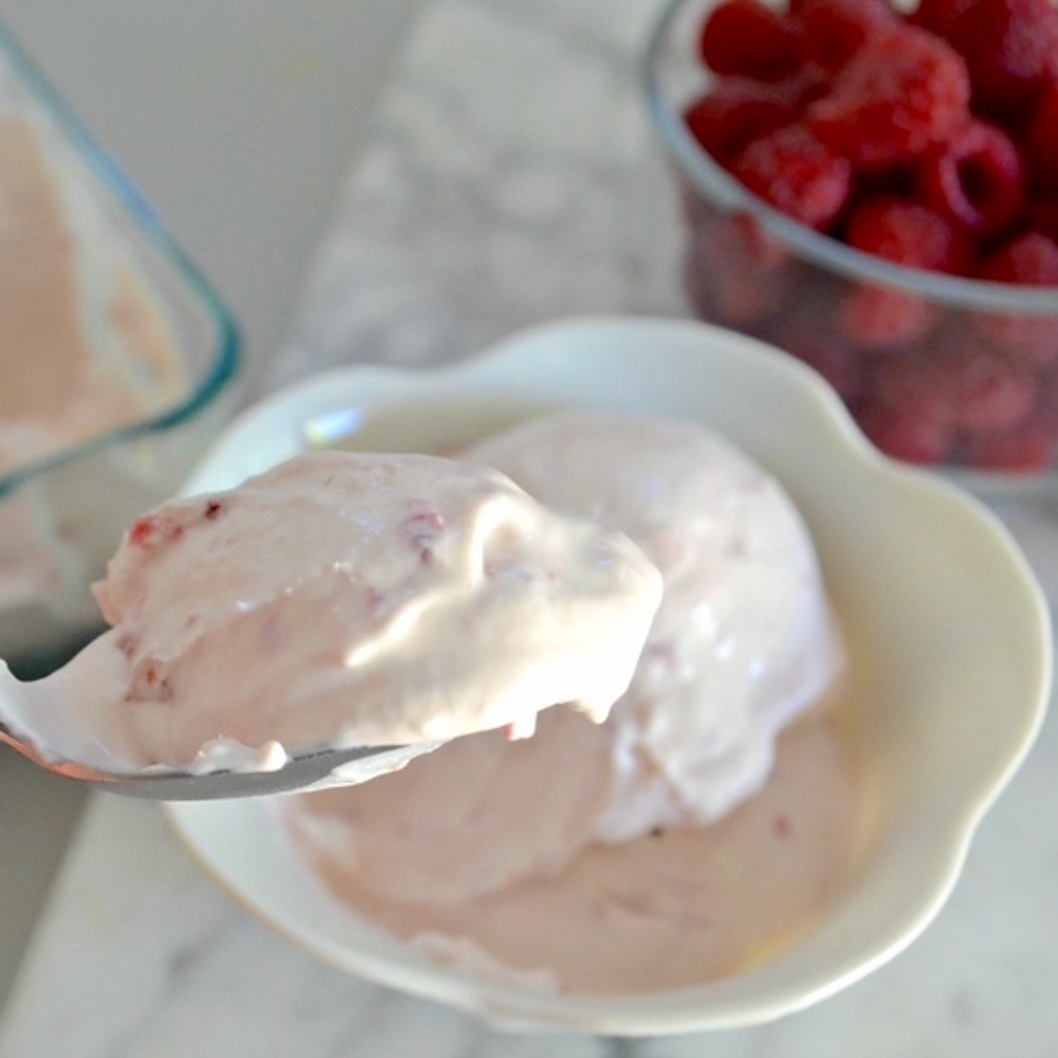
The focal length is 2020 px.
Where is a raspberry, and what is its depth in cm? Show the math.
Location: (893, 99)
Edges: (822, 140), (960, 59)
Apparent size = sqrt((960 - 822)**2 + (140 - 59)**2) = 160 px
Actual size ~ 2.5 cm
Depth = focal length * actual size / apparent size = 2020 * 2.5 / 160 = 31.6 cm
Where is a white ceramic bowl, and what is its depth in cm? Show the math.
Location: (881, 585)
Edges: (191, 488), (1045, 706)
Apparent size = sqrt((1045 - 191)**2 + (706 - 488)**2) = 881 px
Actual size ~ 12.7 cm
Depth = focal length * actual size / apparent size = 2020 * 12.7 / 881 = 29.1 cm
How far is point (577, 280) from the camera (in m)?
0.387
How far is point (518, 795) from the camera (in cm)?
28.3
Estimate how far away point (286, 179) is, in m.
0.422
